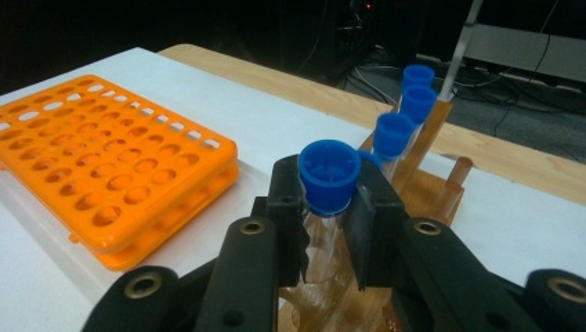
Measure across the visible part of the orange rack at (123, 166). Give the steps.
Physical size ≈ 12.9 cm
Opposite edges: (50, 208), (158, 105)
Size in the image = √((158 - 50)² + (208 - 105)²) = 149 px
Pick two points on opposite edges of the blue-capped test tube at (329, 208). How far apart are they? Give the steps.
Physical size ≈ 4.5 cm
Opposite edges: (329, 140), (329, 277)
Size in the image = 277 - 140 = 137 px
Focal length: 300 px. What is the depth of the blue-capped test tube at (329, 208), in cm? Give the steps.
Depth = focal length · physical size / size in the image = 300 · 4.5 / 137 = 9.9 cm
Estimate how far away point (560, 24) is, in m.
1.40
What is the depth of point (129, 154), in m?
0.24
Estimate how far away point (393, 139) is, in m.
0.13
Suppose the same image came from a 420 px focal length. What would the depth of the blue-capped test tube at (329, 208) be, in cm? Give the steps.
Depth = focal length · physical size / size in the image = 420 · 4.5 / 137 = 13.8 cm
